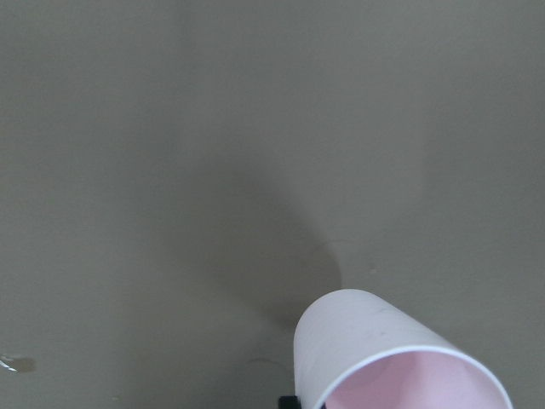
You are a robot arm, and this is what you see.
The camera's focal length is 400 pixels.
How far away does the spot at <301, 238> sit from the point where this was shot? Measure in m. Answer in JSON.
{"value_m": 0.236}

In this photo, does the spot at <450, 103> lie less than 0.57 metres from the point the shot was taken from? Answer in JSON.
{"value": true}

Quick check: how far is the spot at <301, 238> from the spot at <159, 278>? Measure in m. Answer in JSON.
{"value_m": 0.086}

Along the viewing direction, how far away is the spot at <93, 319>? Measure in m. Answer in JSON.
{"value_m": 0.232}

